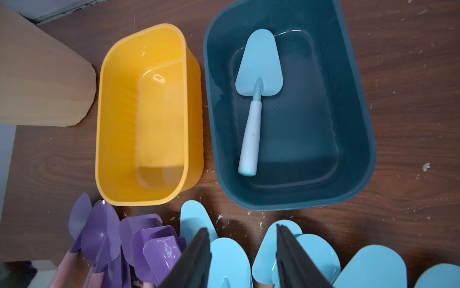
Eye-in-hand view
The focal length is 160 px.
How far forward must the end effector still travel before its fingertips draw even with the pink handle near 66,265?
11.7 centimetres.
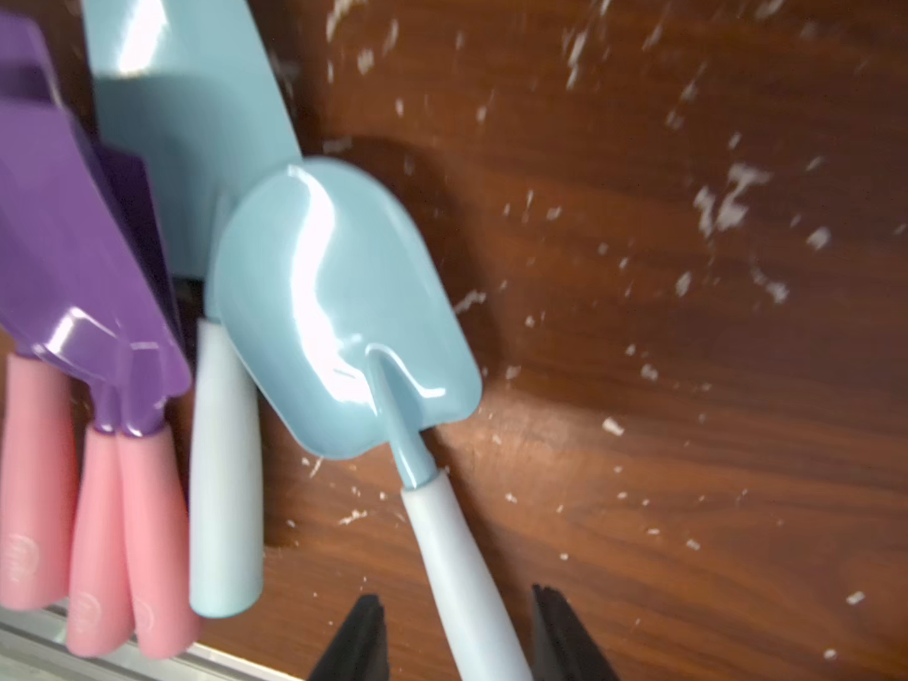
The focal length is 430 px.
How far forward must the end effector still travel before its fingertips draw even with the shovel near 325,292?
7.6 centimetres.
